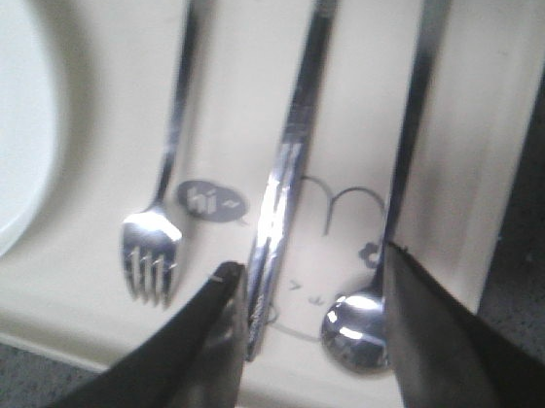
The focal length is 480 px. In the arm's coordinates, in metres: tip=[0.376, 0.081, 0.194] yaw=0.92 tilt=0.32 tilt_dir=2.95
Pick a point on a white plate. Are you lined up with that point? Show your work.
White plate: pixel (29, 106)
Where the gripper would land: (347, 229)
Error right in the picture ≈ -0.130 m
Error up in the picture ≈ 0.053 m
Picture right, in the arm's axes = (cos(yaw), sin(yaw)) = (cos(0.92), sin(0.92)) = (0.606, 0.796)
Picture up, in the arm's axes = (-sin(yaw), cos(yaw)) = (-0.796, 0.606)
Move = error right × picture right + error up × picture up = -0.130 × (0.606, 0.796) + 0.053 × (-0.796, 0.606) = (-0.121, -0.071) m
Goal = tip + move = (0.376, 0.081) + (-0.121, -0.071) = (0.255, 0.010) m
Length of the move = √((-0.121)² + (-0.071)²) = 0.140 m
Lined up (within 0.02 m)? 0.140 ≥ 0.02, so no
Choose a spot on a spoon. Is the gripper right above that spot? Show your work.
Spoon: pixel (353, 339)
Where the gripper would land: (347, 229)
Error right in the picture ≈ 0.002 m
Error up in the picture ≈ -0.047 m
Picture right, in the arm's axes = (cos(yaw), sin(yaw)) = (cos(0.92), sin(0.92)) = (0.606, 0.796)
Picture up, in the arm's axes = (-sin(yaw), cos(yaw)) = (-0.796, 0.606)
Move = error right × picture right + error up × picture up = 0.002 × (0.606, 0.796) + (-0.047) × (-0.796, 0.606) = (0.039, -0.027) m
Goal = tip + move = (0.376, 0.081) + (0.039, -0.027) = (0.415, 0.054) m
Length of the move = √(0.039² + (-0.027)²) = 0.047 m
Lined up (within 0.02 m)? 0.047 ≥ 0.02, so no
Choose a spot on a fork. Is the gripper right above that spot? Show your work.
Fork: pixel (150, 237)
Where the gripper would land: (347, 229)
Error right in the picture ≈ -0.083 m
Error up in the picture ≈ -0.003 m
Picture right, in the arm's axes = (cos(yaw), sin(yaw)) = (cos(0.92), sin(0.92)) = (0.606, 0.796)
Picture up, in the arm's axes = (-sin(yaw), cos(yaw)) = (-0.796, 0.606)
Move = error right × picture right + error up × picture up = -0.083 × (0.606, 0.796) + (-0.003) × (-0.796, 0.606) = (-0.048, -0.068) m
Goal = tip + move = (0.376, 0.081) + (-0.048, -0.068) = (0.328, 0.013) m
Length of the move = √((-0.048)² + (-0.068)²) = 0.083 m
Lined up (within 0.02 m)? 0.083 ≥ 0.02, so no
